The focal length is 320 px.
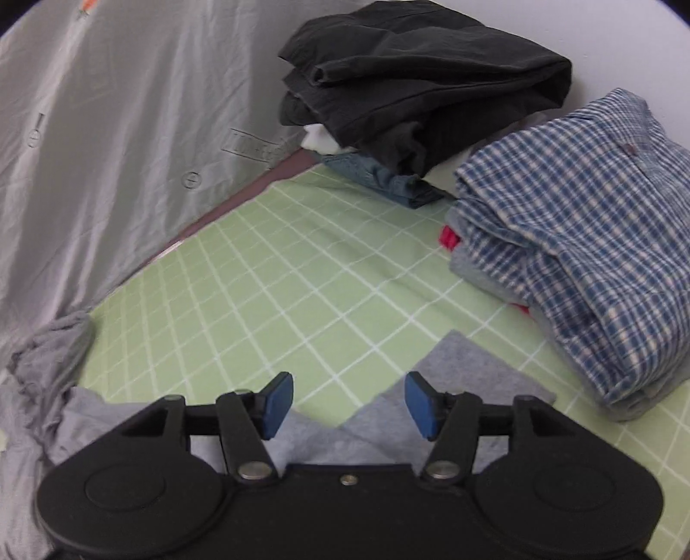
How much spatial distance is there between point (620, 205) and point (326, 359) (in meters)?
0.250

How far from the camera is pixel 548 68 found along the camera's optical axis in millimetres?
238

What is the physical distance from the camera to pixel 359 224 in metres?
0.371

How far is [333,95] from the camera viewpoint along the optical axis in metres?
0.234

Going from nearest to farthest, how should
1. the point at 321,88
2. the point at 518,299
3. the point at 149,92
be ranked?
the point at 518,299, the point at 321,88, the point at 149,92

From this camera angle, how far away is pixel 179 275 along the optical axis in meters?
0.403

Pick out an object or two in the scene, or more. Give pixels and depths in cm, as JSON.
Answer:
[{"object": "grey sleeve", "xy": [466, 370], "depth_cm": 21.5}]

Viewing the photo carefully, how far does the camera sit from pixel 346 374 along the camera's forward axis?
0.240 m

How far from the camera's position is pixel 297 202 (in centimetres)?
45.5

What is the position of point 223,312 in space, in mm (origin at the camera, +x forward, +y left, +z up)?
(325, 138, -14)

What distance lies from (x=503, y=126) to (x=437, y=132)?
7.1 cm

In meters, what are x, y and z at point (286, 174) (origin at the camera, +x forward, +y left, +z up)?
(0.529, 0.116, 0.220)

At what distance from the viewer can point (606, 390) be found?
136mm

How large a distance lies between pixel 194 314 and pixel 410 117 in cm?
30.0

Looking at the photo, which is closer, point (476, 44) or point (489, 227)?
point (489, 227)

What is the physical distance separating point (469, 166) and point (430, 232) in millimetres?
117

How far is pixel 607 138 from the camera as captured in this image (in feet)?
0.527

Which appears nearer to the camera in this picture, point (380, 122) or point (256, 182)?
point (380, 122)
